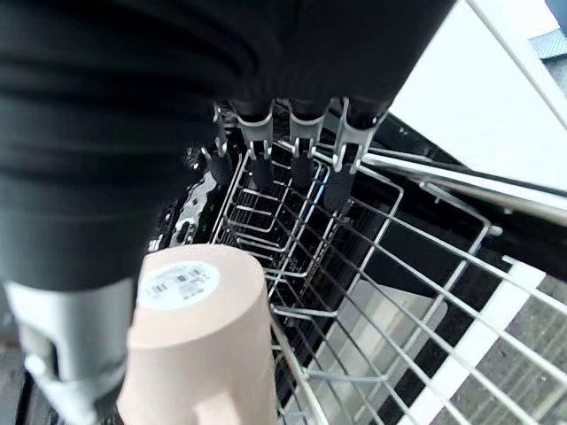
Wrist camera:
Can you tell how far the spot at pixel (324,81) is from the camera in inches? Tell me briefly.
Depth: 2.8 inches.
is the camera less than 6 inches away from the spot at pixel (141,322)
Yes.
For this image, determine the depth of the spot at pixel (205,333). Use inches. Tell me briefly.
Estimated at 4.3 inches.
